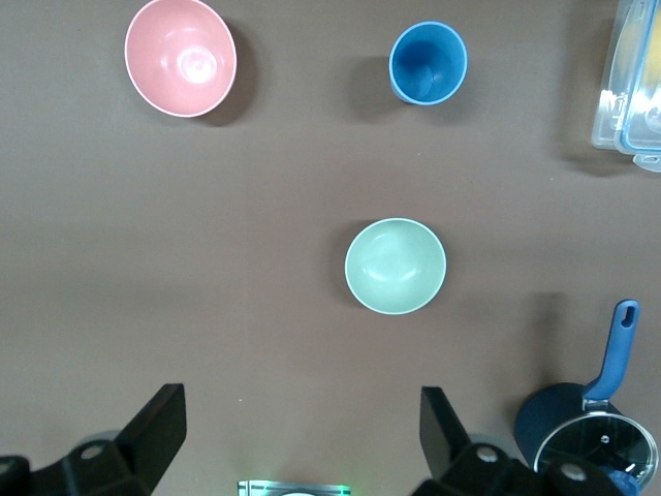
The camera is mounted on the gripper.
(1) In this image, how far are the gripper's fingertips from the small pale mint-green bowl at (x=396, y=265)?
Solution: 431 mm.
